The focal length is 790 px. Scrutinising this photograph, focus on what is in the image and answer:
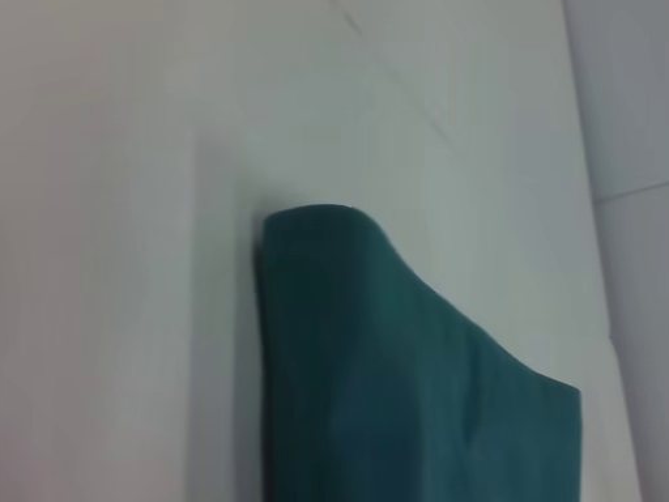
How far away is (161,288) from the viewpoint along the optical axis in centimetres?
24.0

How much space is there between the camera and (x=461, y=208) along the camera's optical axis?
0.519 m

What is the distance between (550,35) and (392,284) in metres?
0.757

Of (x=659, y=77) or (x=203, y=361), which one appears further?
(x=659, y=77)

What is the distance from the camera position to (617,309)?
901 millimetres

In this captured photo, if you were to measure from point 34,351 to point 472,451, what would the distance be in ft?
0.631

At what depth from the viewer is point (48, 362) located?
0.196 m

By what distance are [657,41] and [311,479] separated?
0.903m

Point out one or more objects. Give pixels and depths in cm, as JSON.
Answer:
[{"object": "blue shirt", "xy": [416, 428], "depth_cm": 26.1}]

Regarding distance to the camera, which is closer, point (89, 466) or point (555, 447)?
point (89, 466)

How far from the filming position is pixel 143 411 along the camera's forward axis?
22.1 cm

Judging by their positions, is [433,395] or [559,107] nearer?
[433,395]

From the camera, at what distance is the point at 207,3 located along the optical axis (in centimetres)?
30.5

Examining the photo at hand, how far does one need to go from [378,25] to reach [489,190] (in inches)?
6.84

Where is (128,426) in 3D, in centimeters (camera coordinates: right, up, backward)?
(-5.6, -4.8, -21.5)

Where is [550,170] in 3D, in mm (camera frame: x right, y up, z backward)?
(211, 78, -788)

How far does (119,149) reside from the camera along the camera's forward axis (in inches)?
9.45

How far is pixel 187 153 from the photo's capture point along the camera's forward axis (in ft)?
0.885
